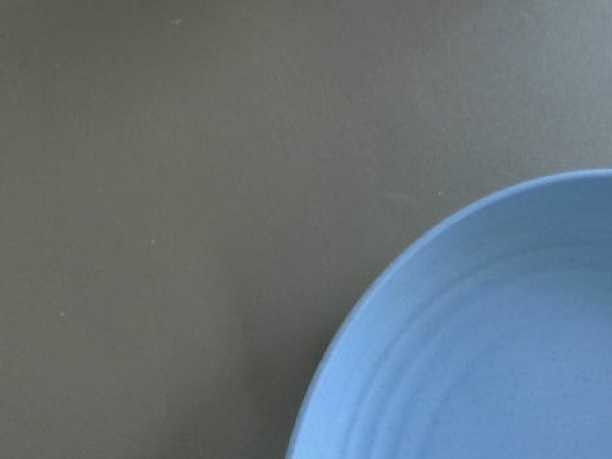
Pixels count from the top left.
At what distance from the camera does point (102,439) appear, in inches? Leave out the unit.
7.8

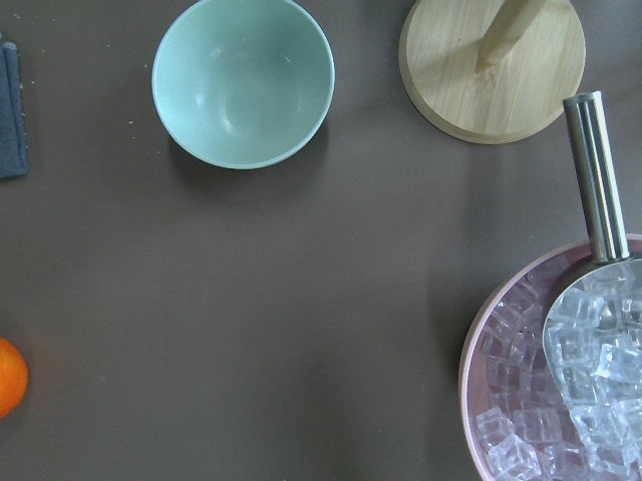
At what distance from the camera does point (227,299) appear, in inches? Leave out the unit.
15.3

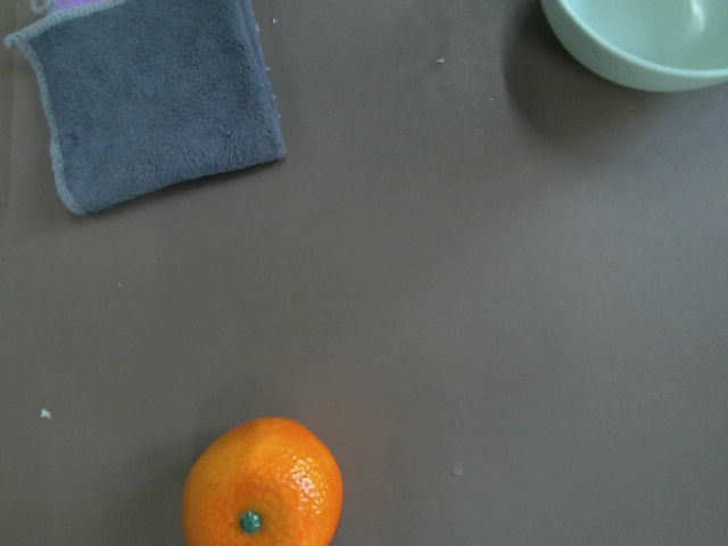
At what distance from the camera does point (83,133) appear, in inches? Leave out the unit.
11.5

